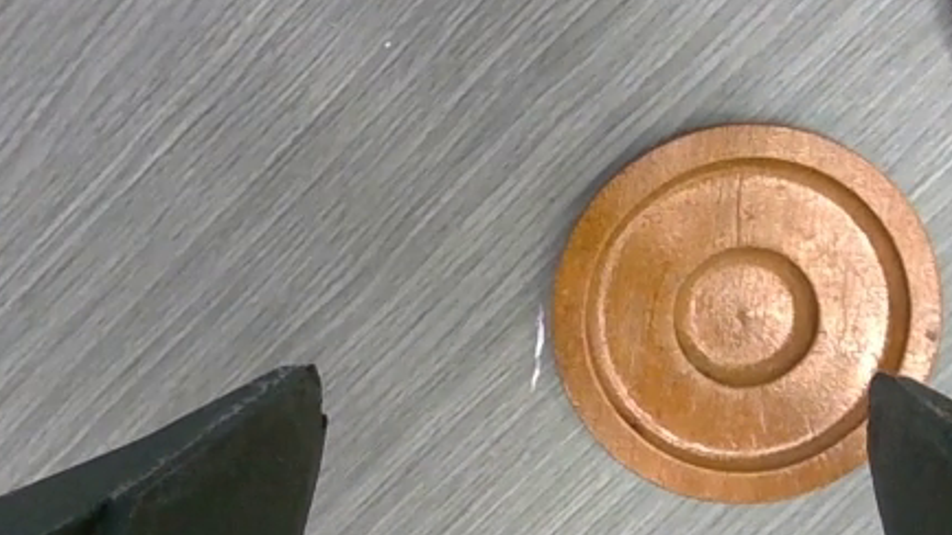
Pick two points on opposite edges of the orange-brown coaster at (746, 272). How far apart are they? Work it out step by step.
Physical size: about 10.7 cm
Edge pixels: (627, 463), (858, 156)
Size in the image = sqrt((858 - 627)^2 + (463 - 156)^2) = 384 px
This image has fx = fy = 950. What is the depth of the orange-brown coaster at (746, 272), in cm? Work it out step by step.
Depth = focal length * physical size / size in the image = 950 * 10.7 / 384 = 26.5 cm
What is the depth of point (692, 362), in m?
0.27
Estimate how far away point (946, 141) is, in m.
0.27
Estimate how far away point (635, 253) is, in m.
0.26
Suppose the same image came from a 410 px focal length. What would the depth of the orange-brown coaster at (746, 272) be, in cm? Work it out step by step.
Depth = focal length * physical size / size in the image = 410 * 10.7 / 384 = 11.4 cm
